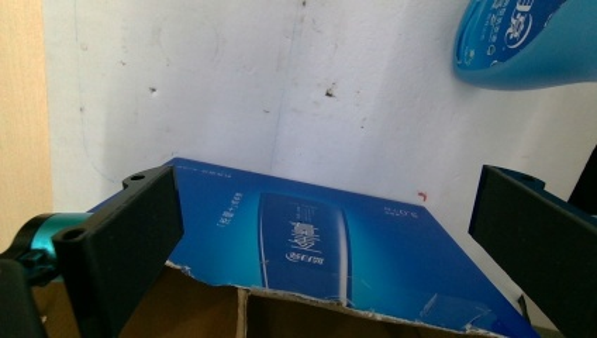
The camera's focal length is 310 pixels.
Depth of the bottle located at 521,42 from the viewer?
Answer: Roughly 7.1 in.
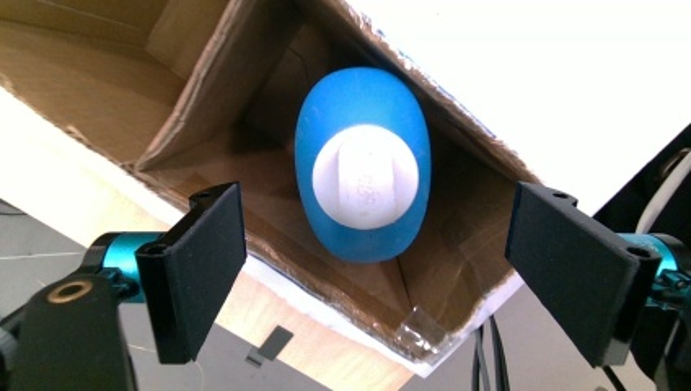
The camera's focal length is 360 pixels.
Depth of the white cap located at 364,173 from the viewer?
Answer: Roughly 3.9 in.
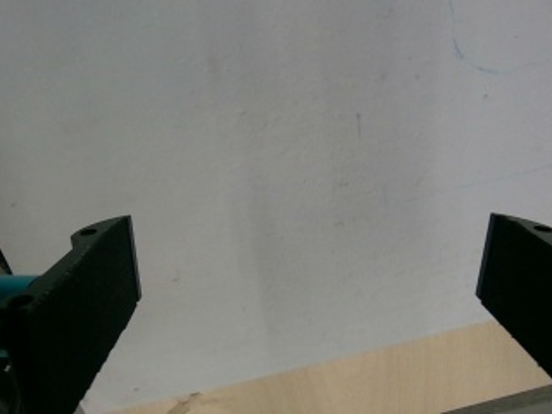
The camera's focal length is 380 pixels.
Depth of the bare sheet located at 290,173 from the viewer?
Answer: Roughly 9.4 in.
